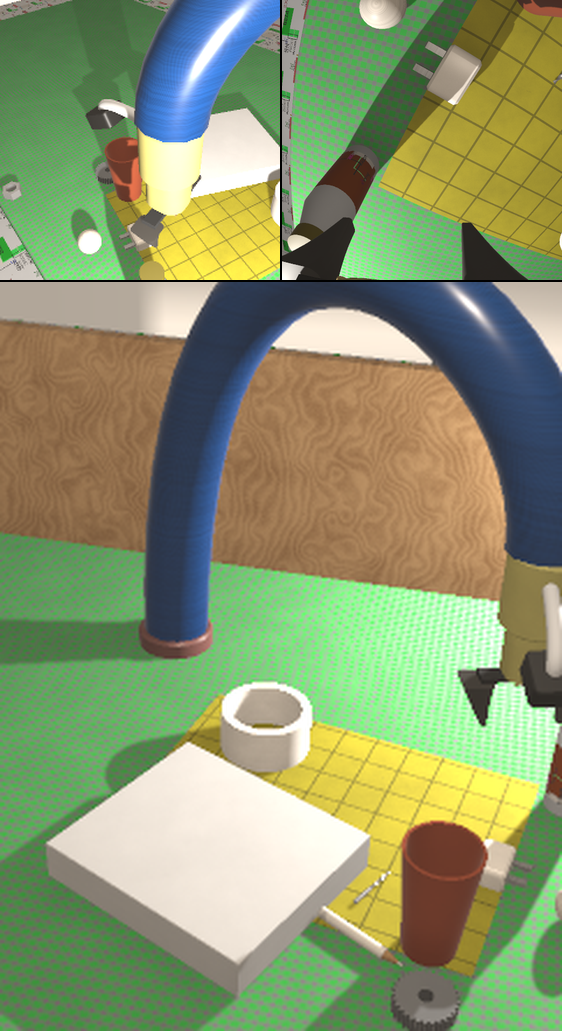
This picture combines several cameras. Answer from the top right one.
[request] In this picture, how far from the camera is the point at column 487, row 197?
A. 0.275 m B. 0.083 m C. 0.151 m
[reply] A
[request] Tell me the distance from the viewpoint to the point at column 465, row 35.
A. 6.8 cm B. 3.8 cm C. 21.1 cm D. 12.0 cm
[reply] C
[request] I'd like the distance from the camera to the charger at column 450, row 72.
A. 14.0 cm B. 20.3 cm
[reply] B
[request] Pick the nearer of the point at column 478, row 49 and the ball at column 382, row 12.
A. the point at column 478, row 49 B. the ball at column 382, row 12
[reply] B
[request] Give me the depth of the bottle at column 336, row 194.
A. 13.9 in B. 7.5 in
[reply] B
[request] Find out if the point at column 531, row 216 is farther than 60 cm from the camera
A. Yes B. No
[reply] B
